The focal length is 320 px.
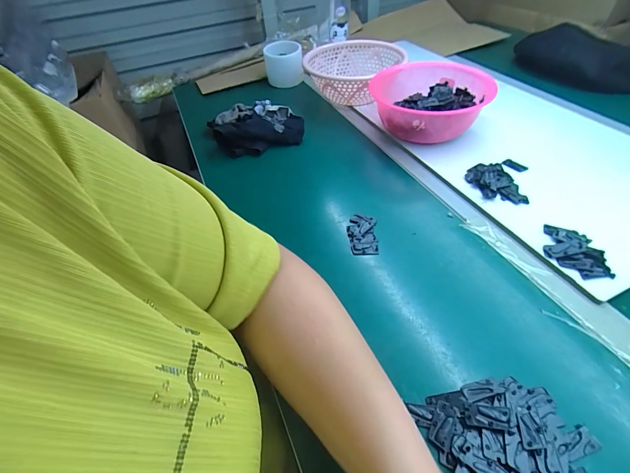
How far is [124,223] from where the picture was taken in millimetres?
176

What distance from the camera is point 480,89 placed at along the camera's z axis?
528 millimetres

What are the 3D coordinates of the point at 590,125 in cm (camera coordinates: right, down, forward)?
(44.6, -18.0, 52.0)

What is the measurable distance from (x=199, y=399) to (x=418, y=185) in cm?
42.0

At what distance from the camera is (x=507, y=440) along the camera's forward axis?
253 mm

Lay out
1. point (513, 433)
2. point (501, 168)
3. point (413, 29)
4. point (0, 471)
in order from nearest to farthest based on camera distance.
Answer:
point (0, 471), point (513, 433), point (501, 168), point (413, 29)

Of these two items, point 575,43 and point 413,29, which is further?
point 413,29

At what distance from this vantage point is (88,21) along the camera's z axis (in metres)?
0.86

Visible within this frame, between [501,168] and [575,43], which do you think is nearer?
[501,168]

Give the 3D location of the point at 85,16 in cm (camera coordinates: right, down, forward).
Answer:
(-60.9, -58.3, 85.3)

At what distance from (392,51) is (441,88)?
15.8cm

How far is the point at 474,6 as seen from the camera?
1.06 metres

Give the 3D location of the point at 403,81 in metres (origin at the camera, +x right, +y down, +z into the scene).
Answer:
(0.160, -0.277, 0.577)

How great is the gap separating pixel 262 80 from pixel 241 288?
677 mm

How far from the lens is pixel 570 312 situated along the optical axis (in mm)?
327

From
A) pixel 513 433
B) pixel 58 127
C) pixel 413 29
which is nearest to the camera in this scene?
pixel 58 127

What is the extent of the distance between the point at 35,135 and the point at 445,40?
41.19 inches

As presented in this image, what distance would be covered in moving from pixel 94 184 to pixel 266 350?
0.17 meters

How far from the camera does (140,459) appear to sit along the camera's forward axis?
0.15 m

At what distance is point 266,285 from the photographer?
0.847 feet

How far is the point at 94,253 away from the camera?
6.50 inches

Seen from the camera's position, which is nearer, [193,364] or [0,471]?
[0,471]

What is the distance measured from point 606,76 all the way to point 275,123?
0.62m
